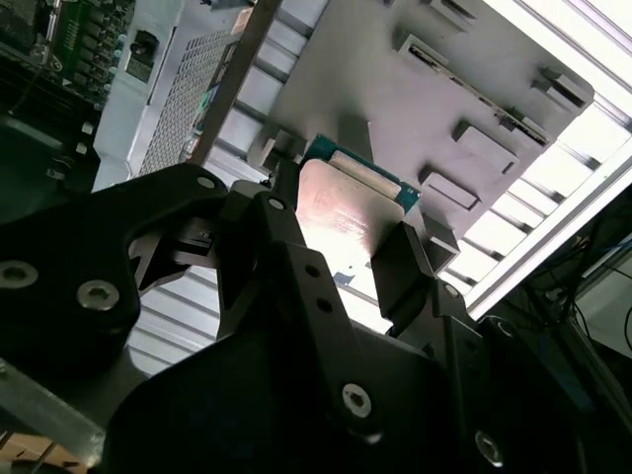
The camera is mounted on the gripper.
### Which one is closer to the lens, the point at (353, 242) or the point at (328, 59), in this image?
The point at (353, 242)

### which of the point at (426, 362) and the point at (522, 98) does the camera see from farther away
The point at (522, 98)

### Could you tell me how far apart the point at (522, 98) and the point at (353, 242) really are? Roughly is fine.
10 inches

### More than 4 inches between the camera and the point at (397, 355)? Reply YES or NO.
NO

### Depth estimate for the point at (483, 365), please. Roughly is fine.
4 inches

